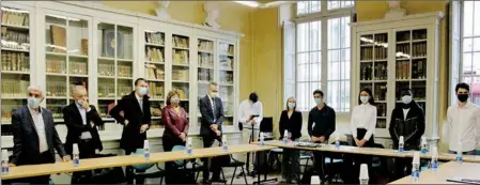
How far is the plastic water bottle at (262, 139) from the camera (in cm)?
560.5
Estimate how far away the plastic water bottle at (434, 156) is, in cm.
359.6
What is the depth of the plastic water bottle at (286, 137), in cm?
578.7
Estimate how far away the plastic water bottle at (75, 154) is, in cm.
374.4
